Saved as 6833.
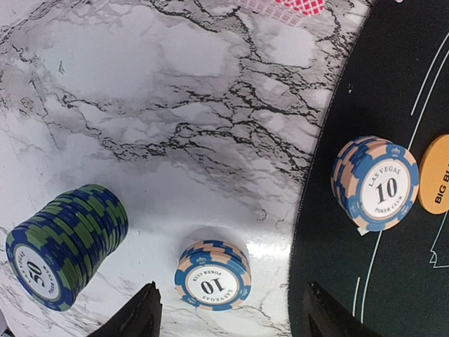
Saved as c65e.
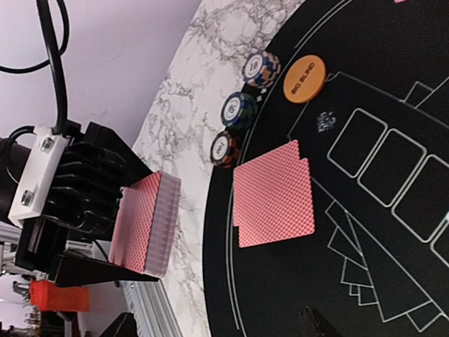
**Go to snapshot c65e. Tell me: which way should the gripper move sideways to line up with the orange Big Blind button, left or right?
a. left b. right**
b

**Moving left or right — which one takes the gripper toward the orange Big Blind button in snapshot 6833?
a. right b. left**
a

